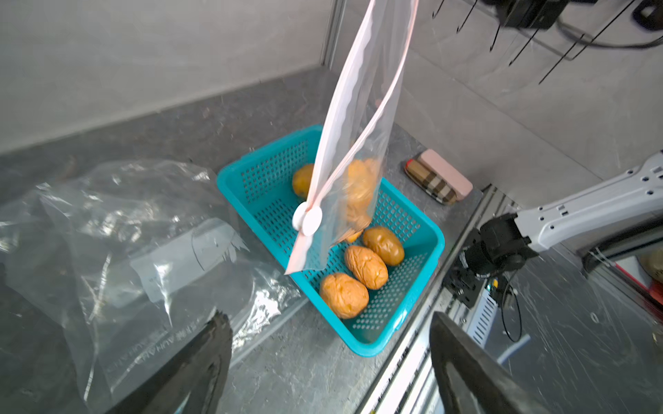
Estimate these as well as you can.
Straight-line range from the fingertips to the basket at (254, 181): 0.395 meters.
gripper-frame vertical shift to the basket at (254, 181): Down by 0.090 meters.
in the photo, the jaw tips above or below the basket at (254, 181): Below.
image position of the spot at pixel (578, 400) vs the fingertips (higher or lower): Lower.
